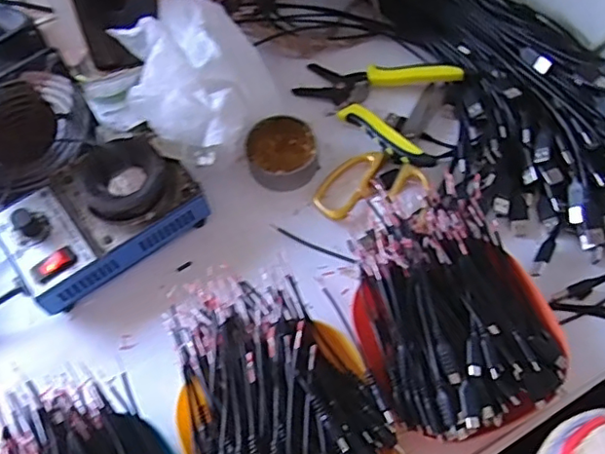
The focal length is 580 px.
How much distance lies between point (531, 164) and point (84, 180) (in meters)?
0.363

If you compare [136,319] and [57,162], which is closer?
[136,319]

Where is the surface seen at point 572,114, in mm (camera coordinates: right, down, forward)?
(228, -95, 487)

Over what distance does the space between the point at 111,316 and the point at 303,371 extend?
176mm

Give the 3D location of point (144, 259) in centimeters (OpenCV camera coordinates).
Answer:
(-13.2, 2.7, 49.2)

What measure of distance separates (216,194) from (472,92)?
9.81 inches

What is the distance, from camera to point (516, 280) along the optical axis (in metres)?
0.428

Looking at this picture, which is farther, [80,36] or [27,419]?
[80,36]

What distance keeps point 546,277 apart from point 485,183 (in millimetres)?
92

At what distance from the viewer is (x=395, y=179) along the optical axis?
50.4 centimetres

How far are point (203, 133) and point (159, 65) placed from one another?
71mm

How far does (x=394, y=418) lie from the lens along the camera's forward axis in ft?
1.264

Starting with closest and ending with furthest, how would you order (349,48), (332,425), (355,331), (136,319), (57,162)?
1. (332,425)
2. (355,331)
3. (136,319)
4. (57,162)
5. (349,48)

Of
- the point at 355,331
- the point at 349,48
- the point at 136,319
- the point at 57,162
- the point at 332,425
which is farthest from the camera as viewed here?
the point at 349,48

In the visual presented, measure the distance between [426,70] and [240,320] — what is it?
290 millimetres

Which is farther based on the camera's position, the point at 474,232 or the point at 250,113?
the point at 250,113

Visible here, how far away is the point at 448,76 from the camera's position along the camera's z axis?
53.3 cm

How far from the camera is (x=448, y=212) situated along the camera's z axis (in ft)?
1.425

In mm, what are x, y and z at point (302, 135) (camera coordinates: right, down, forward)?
(0, -81, 519)

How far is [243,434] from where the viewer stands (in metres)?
0.371

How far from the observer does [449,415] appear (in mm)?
376

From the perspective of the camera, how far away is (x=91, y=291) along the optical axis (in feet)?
1.550

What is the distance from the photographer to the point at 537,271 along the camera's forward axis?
458 mm
